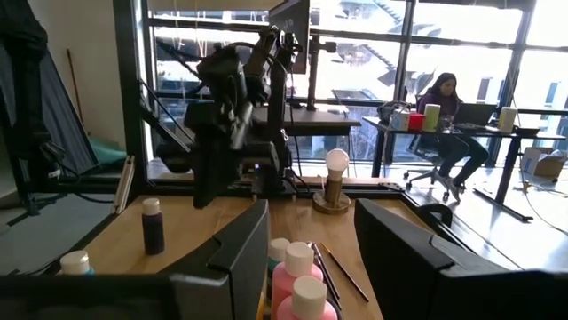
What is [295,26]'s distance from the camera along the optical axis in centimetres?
122.9

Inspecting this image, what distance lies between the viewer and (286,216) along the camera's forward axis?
694mm

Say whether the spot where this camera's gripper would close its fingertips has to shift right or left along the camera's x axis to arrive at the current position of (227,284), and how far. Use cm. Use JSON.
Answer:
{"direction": "left", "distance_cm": 2.3}

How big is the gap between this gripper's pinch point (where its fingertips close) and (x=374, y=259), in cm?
2.8

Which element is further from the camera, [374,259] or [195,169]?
[195,169]

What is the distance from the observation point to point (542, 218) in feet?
8.790

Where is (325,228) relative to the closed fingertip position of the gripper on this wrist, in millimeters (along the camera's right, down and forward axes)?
(68, 134, 538)

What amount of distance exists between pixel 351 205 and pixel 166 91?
3.505 m

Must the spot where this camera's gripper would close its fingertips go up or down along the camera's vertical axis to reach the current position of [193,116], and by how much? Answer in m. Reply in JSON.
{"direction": "up", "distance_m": 0.078}

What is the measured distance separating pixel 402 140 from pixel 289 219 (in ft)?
10.285

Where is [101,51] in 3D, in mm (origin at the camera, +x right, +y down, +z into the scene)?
(-2128, -1225, 3210)

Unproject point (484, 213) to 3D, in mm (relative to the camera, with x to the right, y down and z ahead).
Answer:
(1872, 519, 2759)

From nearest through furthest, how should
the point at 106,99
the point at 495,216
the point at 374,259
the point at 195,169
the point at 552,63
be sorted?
the point at 374,259 → the point at 195,169 → the point at 495,216 → the point at 106,99 → the point at 552,63

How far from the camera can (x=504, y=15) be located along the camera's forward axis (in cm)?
349.8

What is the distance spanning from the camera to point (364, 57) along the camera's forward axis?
3555 millimetres

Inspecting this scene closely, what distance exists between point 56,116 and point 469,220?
3.936 metres

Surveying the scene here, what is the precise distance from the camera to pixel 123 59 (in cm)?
66.5

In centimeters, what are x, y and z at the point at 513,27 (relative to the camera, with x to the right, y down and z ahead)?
(276.6, -164.7, 353.6)

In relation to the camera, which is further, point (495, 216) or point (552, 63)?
point (552, 63)

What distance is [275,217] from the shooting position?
0.686 meters

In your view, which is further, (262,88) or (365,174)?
(365,174)

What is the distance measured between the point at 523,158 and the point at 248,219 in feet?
16.651

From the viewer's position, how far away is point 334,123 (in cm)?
124.4

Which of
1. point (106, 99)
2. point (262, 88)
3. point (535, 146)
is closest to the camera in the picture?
point (262, 88)

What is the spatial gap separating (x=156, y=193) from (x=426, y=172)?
3332 mm

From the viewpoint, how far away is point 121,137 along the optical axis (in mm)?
3489

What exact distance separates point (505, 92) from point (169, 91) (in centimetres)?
432.9
